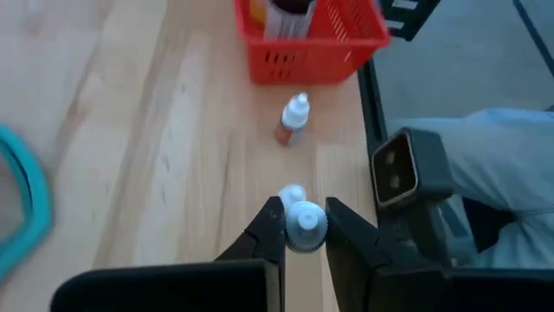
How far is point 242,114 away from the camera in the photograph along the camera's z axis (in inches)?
8.89

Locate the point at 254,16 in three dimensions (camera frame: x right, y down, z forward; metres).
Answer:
(-0.023, -0.135, 0.263)

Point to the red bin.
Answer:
(313, 39)

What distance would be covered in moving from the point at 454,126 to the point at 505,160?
10.9 centimetres

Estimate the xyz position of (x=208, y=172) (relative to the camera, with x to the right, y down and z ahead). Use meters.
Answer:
(-0.051, 0.009, 0.200)

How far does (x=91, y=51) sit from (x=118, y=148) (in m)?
0.098

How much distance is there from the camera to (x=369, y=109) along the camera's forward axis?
0.251m

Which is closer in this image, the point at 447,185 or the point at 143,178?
the point at 447,185

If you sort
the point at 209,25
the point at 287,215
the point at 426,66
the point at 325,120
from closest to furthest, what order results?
the point at 287,215
the point at 325,120
the point at 209,25
the point at 426,66

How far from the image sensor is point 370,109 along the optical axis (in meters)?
0.251

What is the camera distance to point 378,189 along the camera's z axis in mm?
201

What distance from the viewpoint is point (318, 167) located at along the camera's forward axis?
0.215m

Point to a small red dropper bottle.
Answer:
(305, 223)

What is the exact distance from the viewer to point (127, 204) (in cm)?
18.1

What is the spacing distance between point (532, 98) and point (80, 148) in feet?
6.821

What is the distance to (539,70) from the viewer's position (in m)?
1.662

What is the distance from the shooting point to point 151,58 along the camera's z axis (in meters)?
0.237

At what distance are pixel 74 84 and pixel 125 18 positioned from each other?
3.23 inches

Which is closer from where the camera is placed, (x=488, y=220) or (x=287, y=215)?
(x=287, y=215)
